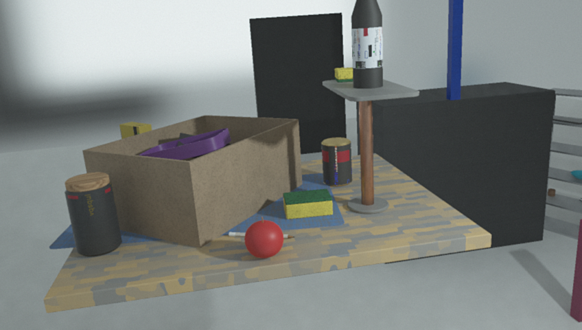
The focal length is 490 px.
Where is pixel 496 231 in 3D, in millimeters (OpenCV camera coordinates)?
(1002, 323, 2372)

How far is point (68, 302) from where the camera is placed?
2.614 ft

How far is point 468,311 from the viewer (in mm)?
1901

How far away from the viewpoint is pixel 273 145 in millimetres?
1120

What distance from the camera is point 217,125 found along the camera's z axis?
1.339 m

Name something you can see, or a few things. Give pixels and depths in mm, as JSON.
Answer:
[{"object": "can", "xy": [337, 161], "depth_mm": 1197}, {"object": "tray", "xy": [191, 147], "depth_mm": 1030}, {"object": "jar", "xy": [92, 214], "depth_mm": 895}, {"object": "sponge", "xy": [307, 203], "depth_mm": 1029}]

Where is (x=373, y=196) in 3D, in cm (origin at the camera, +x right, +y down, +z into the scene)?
(17.9, 6.8, 106.4)

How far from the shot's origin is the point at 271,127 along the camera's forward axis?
1.249 m

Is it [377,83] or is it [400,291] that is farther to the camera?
[400,291]

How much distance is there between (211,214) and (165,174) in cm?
11.5

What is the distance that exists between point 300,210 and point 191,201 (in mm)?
241

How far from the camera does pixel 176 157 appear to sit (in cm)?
104.2

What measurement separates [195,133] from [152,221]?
40.0 cm

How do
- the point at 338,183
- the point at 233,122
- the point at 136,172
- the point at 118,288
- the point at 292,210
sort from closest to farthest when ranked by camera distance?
the point at 118,288 → the point at 136,172 → the point at 292,210 → the point at 338,183 → the point at 233,122

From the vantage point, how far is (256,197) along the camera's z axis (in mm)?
1077

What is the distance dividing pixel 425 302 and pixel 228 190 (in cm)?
130.6

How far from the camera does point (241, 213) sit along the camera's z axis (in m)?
1.035

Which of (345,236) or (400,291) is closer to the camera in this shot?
(345,236)
